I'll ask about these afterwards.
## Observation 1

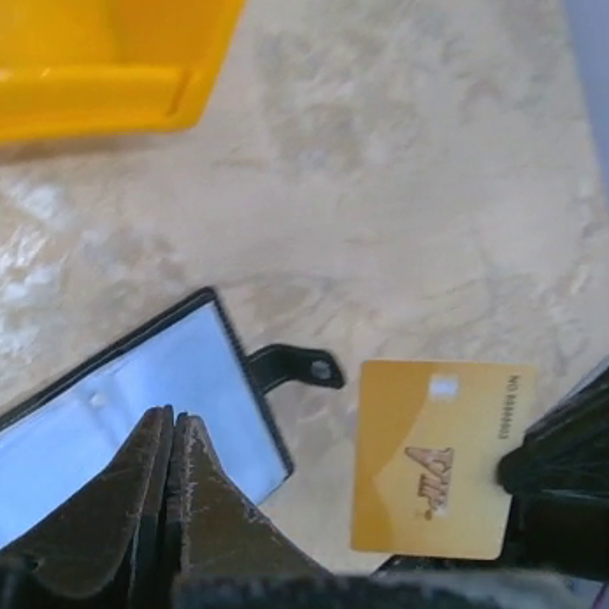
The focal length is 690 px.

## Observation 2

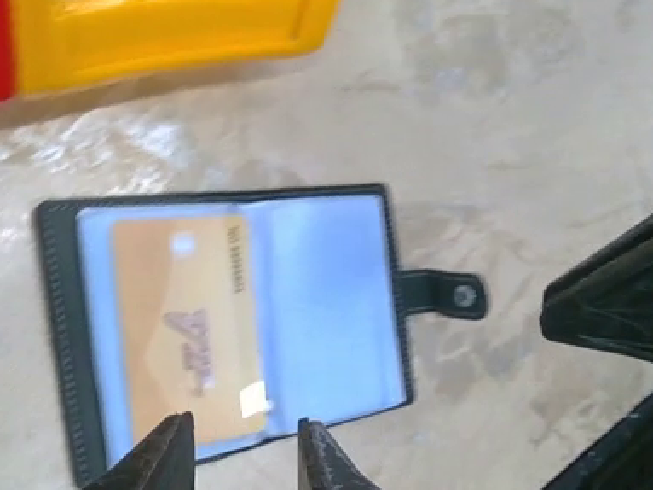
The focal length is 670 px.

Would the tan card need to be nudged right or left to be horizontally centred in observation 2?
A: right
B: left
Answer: A: right
